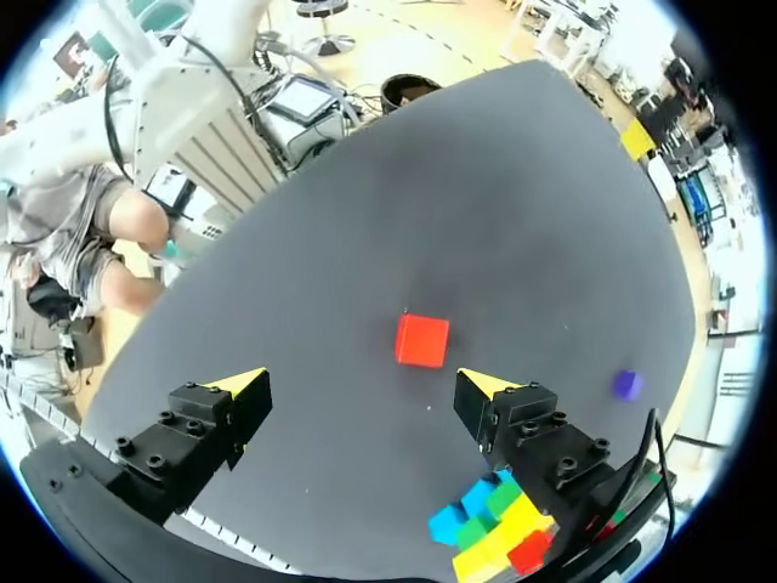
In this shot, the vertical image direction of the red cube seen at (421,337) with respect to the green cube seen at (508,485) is up.
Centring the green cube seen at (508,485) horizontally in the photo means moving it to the left.
